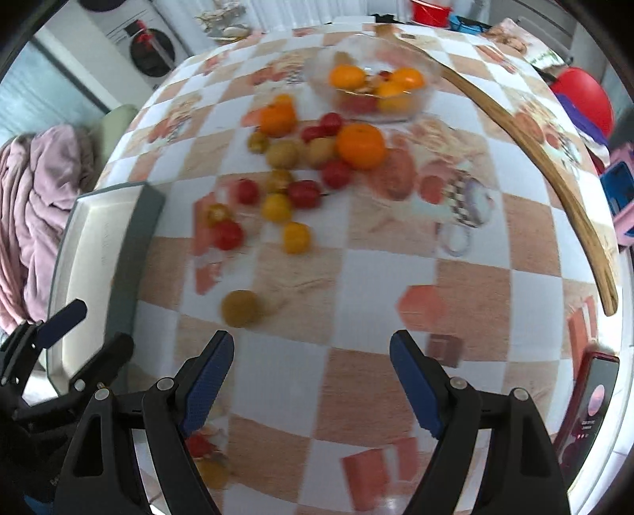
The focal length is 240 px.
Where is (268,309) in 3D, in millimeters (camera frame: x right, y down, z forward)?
(-30, 27, 167)

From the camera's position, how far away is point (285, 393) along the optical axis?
149 millimetres

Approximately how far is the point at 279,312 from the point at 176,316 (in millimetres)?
95

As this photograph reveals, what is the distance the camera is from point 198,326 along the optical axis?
0.176 meters

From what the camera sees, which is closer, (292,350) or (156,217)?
(292,350)

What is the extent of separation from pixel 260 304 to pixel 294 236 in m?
0.054

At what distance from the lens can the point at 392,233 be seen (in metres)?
0.161

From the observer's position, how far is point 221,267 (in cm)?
18.4

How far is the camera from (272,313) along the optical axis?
6.52 inches

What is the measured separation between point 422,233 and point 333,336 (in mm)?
94

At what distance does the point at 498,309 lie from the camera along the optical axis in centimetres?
13.0

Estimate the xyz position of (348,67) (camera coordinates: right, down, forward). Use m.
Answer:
(0.037, -0.198, 0.174)

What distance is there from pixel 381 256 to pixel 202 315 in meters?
0.142

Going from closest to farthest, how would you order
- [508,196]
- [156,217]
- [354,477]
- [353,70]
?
[354,477] → [508,196] → [353,70] → [156,217]

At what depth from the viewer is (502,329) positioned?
0.414ft

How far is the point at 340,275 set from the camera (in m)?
0.162

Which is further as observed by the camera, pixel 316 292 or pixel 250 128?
pixel 250 128

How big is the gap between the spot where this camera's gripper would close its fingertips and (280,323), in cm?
4.0

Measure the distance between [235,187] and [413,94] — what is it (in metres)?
0.170

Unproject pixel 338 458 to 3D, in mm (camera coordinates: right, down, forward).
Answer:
(19, 129, 129)

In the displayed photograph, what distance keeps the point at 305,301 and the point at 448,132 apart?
0.647 ft

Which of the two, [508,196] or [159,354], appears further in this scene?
[159,354]

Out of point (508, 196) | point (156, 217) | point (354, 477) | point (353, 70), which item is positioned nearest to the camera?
point (354, 477)

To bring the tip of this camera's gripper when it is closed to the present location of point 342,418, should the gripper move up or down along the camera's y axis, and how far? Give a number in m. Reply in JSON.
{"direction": "down", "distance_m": 0.060}

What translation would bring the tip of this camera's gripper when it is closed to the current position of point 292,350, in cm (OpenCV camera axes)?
(-1.4, 1.6, 2.7)

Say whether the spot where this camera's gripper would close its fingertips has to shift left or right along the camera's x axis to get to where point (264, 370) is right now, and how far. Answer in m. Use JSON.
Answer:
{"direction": "left", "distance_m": 0.033}

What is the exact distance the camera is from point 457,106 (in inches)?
6.95
